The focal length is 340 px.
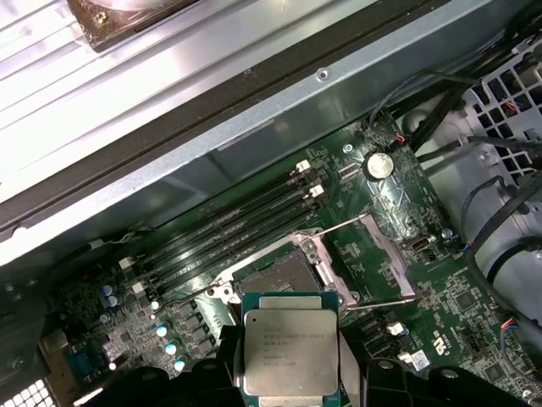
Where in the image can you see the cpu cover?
(389,251)

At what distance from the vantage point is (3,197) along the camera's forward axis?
0.282m

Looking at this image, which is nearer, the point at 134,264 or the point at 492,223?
the point at 492,223

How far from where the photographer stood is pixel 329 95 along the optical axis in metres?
0.132

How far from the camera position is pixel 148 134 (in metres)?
0.112

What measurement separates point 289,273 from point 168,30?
230 millimetres

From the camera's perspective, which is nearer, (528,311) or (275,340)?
(275,340)

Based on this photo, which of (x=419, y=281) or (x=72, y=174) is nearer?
(x=72, y=174)

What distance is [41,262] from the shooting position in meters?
0.184

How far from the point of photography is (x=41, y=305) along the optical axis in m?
0.213

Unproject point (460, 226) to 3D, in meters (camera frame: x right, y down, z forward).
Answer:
(0.155, 0.015, 0.271)

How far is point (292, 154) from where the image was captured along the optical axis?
0.257 meters

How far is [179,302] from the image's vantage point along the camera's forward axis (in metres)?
0.253

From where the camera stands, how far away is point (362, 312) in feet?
0.840

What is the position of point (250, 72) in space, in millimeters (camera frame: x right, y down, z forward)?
(-7, -45, 112)

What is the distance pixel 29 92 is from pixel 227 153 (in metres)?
0.233

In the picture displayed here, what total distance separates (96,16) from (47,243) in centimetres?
25.1

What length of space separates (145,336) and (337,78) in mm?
234
